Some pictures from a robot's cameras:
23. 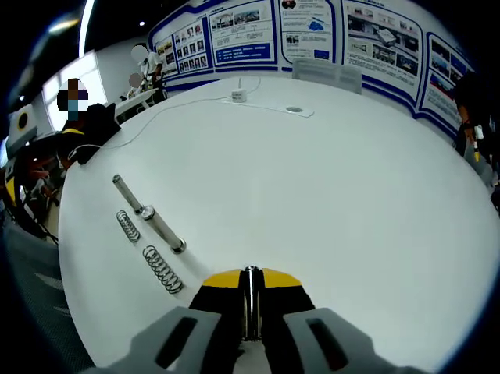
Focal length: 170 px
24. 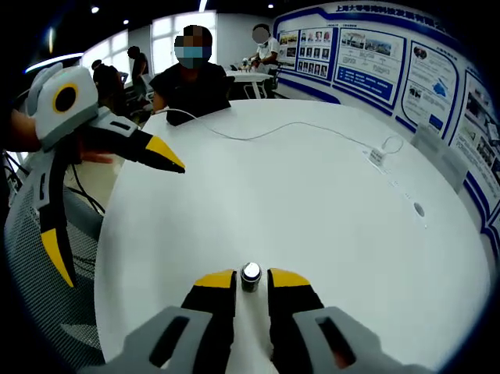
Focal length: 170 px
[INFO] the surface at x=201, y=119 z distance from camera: 46.3 centimetres
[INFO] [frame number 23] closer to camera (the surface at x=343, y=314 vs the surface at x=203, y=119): the surface at x=343, y=314
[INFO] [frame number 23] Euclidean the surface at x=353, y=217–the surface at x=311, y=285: 8.7 centimetres
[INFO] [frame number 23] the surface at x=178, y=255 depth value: 13.6 centimetres
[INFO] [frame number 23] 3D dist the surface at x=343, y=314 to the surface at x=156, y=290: 15.8 centimetres
